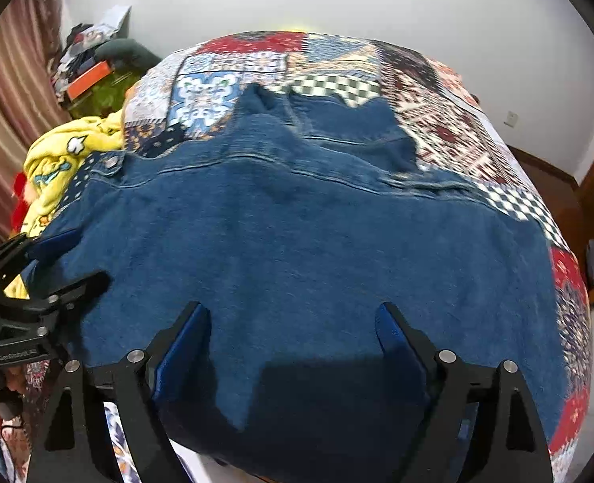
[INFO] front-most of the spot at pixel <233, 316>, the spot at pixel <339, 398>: the spot at pixel <339, 398>
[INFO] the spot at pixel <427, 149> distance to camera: 252 millimeters
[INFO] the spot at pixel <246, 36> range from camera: 413 millimeters
